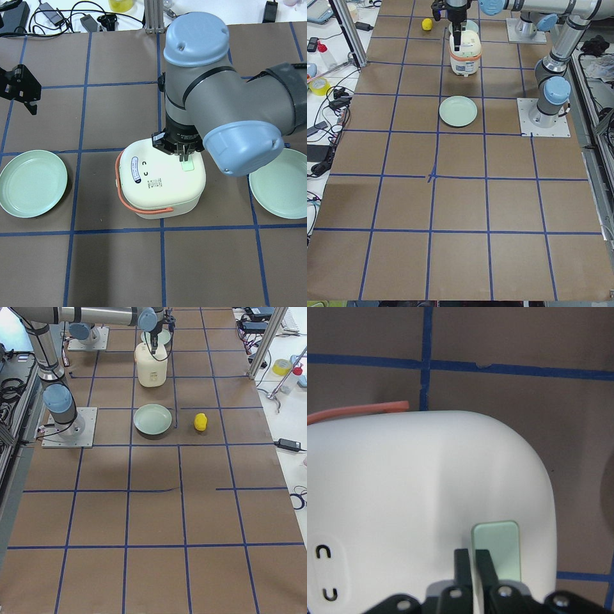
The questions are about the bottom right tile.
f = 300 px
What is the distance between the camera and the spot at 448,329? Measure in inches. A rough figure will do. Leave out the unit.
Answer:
12
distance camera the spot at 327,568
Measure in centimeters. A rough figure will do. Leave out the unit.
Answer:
16
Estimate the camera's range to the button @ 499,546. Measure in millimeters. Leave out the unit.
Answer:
161
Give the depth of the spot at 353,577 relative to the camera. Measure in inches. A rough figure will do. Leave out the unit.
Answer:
6
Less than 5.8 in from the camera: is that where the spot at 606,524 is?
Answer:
no
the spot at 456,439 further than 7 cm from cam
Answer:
yes
